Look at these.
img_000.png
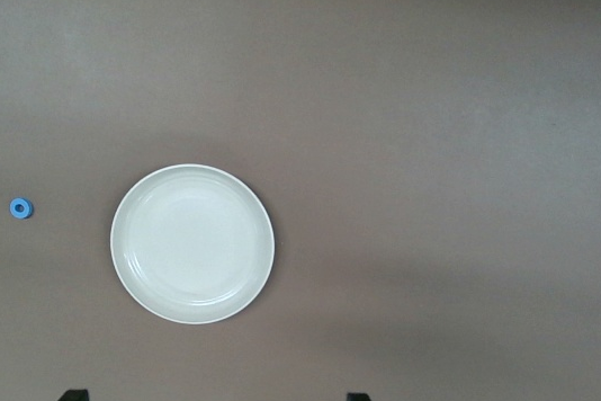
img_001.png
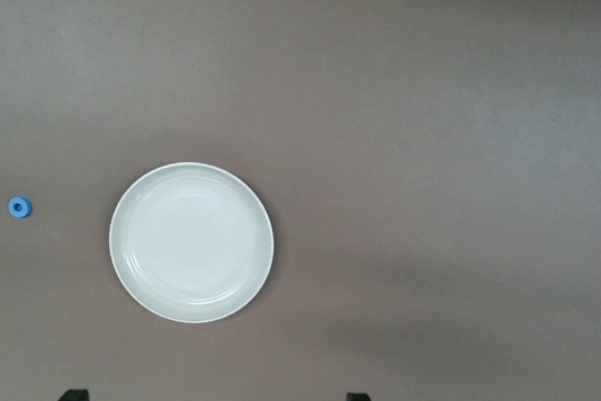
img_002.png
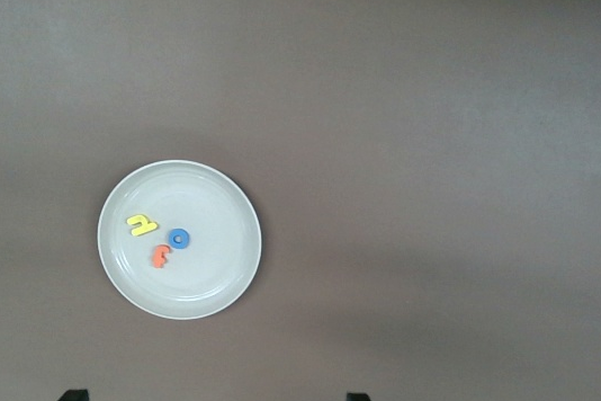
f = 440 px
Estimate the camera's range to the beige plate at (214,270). 557 millimetres
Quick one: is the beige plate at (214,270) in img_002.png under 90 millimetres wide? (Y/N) N
